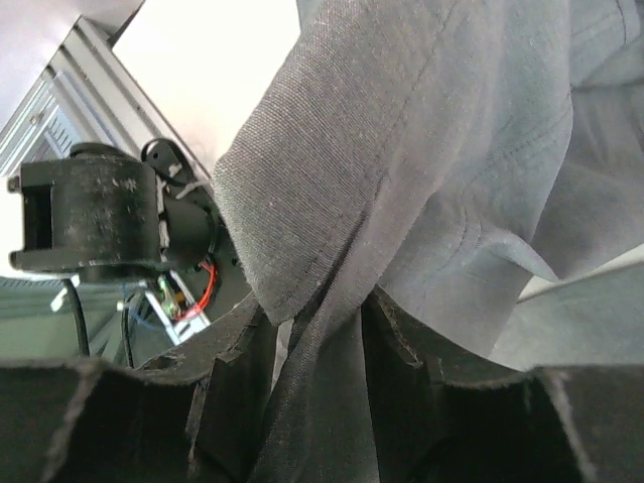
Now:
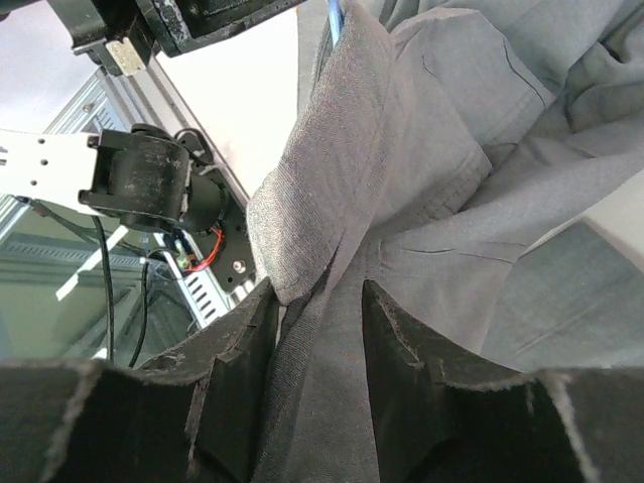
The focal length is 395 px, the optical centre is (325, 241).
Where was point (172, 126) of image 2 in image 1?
[141, 137]
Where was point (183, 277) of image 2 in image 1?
[173, 325]
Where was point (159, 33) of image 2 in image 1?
moved
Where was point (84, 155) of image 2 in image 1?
[8, 204]
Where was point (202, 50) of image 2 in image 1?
[167, 37]
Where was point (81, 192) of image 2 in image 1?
[12, 254]
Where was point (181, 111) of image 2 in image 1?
[150, 116]
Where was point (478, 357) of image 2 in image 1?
on the gripper
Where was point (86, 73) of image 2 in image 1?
[29, 76]
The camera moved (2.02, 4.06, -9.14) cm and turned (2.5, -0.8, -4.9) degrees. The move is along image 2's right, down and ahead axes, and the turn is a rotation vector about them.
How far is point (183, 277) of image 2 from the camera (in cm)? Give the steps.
Match in image 1: (173, 325)
Lens distortion: small
Without the rotation = (173, 325) rotated by (-2.5, 0.8, 4.9) degrees = (171, 329)
Disparity in y = 329 − 277 = 52 px
Pixels from centre = 329 − 241 = 88 px
Depth = (focal length × move down − pixels from centre × move ahead) ÷ disparity = (395 × 4.06 − 88 × (-9.14)) ÷ 52 = (1603.7 − (-804.32)) ÷ 52 = 2408.02 ÷ 52 = 46.3 cm
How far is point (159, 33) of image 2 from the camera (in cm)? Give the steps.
Match in image 1: it moved, so can't triangulate
Depth by eye ≈ 11.7 cm
